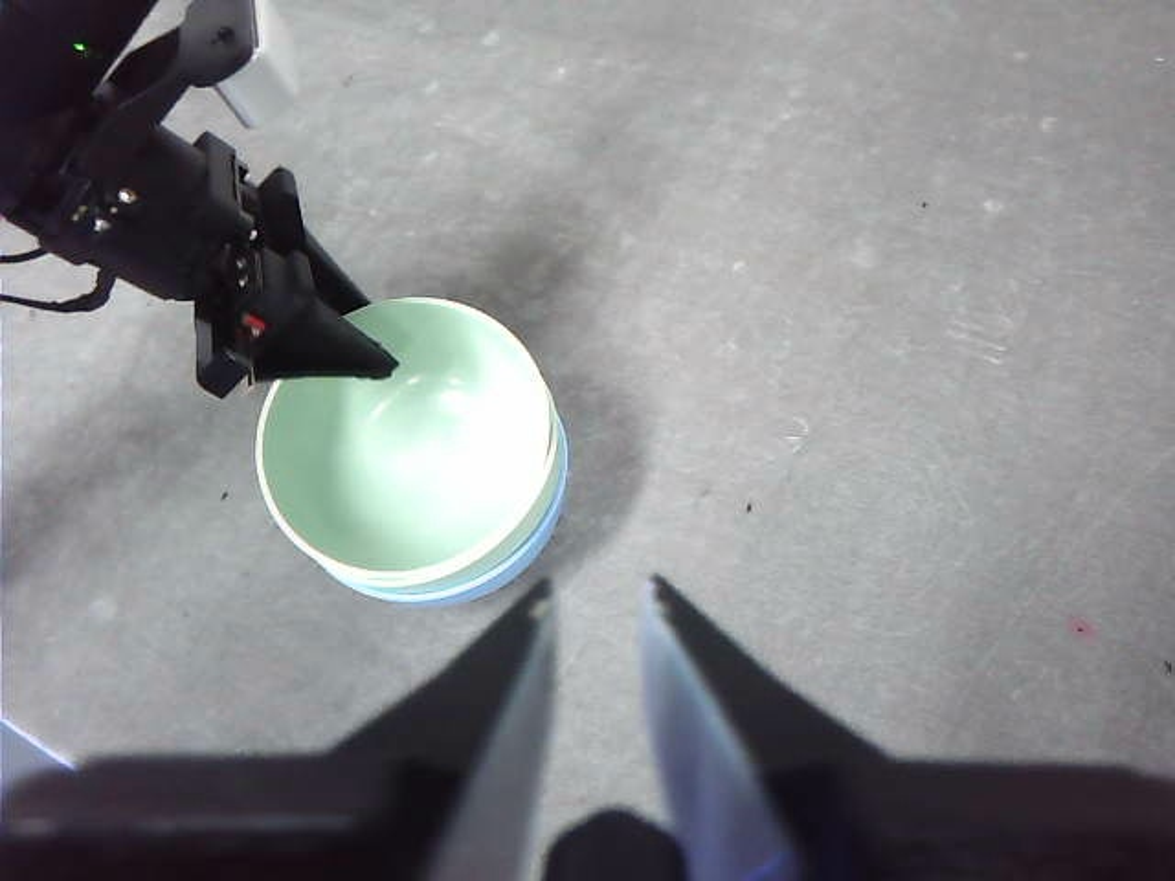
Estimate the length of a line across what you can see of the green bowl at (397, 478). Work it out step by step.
Actual span ≈ 13.4 cm
Opposite edges: (298, 546), (518, 342)
Apparent span = √((518 - 298)² + (546 - 342)²) = 300 px
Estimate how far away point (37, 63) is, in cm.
26.3
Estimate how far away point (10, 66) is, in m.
0.26
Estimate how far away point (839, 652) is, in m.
0.39
